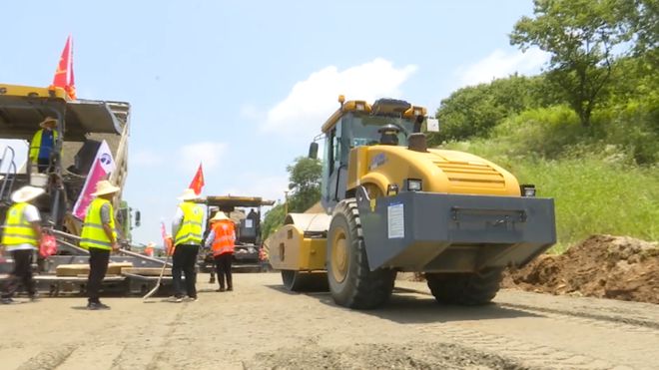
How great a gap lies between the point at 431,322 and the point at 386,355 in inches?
77.1

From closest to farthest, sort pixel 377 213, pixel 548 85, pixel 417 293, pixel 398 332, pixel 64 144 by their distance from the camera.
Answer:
pixel 398 332 → pixel 377 213 → pixel 417 293 → pixel 64 144 → pixel 548 85

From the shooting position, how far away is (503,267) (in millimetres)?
6707

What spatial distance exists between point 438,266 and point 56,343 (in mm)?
3788

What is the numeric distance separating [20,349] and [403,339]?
295 cm

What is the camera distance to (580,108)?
22.4 metres

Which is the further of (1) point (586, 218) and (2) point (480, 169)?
(1) point (586, 218)

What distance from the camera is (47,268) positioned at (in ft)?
28.9

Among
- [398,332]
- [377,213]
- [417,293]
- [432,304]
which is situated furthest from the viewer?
[417,293]

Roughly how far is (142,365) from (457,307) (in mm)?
4304

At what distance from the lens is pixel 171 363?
3873 millimetres

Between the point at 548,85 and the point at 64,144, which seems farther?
the point at 548,85

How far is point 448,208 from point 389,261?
0.81 meters

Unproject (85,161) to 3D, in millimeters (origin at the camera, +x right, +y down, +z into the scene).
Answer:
(-4725, -464, 11250)

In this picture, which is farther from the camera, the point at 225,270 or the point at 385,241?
the point at 225,270

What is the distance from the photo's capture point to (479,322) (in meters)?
5.71

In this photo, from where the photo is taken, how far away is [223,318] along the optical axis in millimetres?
6176

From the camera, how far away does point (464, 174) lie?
20.2ft

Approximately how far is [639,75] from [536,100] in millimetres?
4791

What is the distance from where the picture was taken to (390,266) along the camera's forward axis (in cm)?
611

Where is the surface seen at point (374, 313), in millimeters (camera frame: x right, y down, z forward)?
(502, 1422, 6418)

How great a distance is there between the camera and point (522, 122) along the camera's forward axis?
25.3 meters

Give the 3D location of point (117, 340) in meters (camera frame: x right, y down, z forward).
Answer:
(-1.75, 1.28, 4.79)
